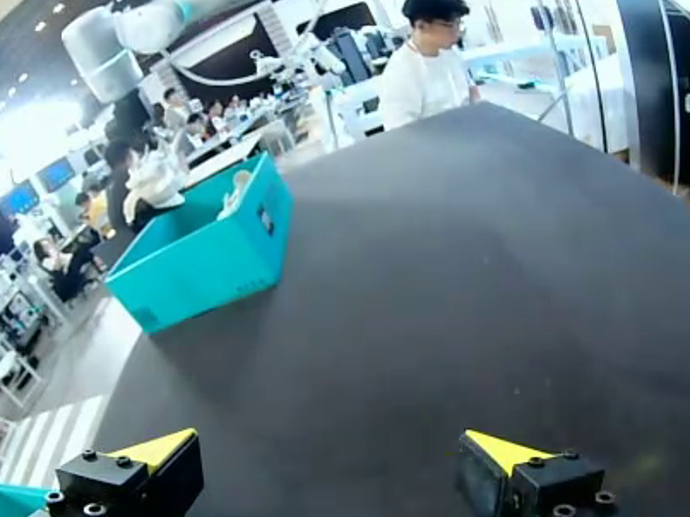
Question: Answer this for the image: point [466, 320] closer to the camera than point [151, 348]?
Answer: Yes.

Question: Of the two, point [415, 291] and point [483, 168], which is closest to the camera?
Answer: Point [415, 291].

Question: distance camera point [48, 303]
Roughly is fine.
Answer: 335 centimeters.

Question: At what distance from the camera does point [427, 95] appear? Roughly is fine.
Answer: 122 centimeters.

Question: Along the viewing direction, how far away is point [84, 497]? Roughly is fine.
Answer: 5 centimeters.

